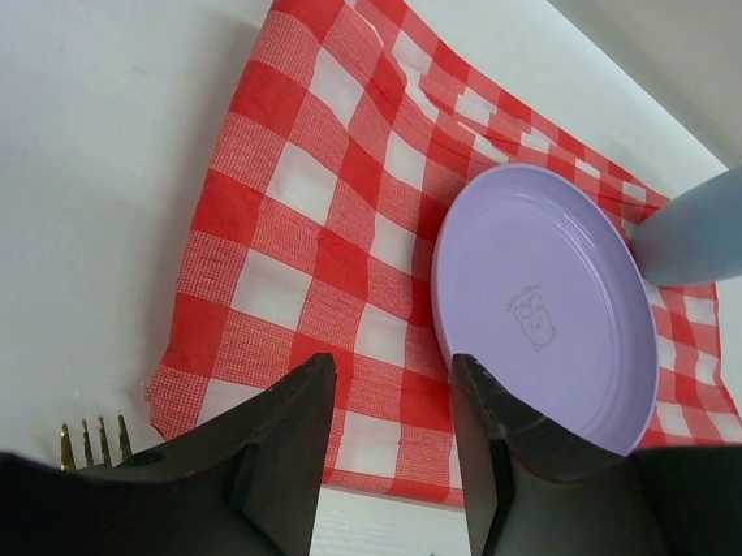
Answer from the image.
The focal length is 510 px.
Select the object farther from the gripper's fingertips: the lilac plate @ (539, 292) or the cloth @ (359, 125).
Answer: The lilac plate
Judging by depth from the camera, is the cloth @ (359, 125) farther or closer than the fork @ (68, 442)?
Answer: Farther
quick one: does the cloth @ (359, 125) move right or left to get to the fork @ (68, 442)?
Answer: Left
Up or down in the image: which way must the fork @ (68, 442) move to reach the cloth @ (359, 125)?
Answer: Up
